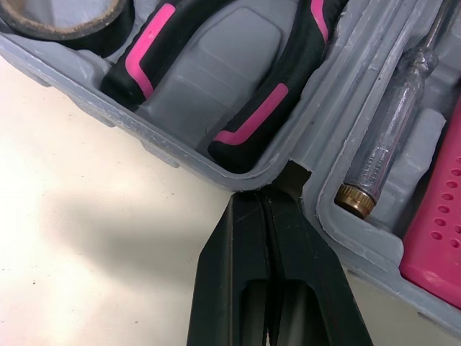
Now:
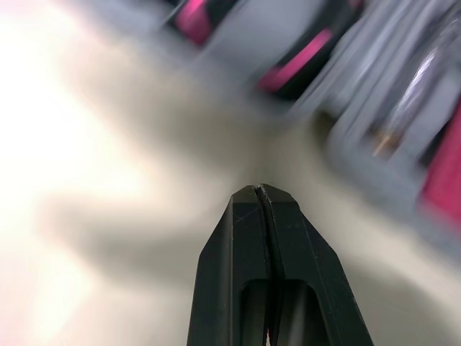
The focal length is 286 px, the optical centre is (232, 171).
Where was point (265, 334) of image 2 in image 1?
on the gripper
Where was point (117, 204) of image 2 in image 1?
[51, 288]
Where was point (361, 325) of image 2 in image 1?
on the gripper
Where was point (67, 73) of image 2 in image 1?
out of view
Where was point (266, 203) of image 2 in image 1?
on the gripper
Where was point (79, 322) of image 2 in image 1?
out of view
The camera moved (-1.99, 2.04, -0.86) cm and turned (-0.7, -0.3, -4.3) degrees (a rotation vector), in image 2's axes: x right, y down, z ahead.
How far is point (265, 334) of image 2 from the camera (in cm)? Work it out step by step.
In image 1: it moves with the camera, so can't triangulate
Depth by eye: about 6.1 cm
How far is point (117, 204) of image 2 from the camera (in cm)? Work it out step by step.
In image 1: (51, 288)
Lens distortion: small
Without the rotation = (51, 288) rotated by (0.7, 0.3, 4.3) degrees = (46, 270)
Disparity in x = 46 - 117 = -71 px
Pixels from centre = 46 - 232 = -186 px
Depth = (focal length * move right - pixels from centre * move ahead) / disparity = (286 * (-1.99) - (-186) * (-0.86)) / (-71) = (-569.14 - 159.96) / (-71) = -729.1 / (-71) = 10.3 cm
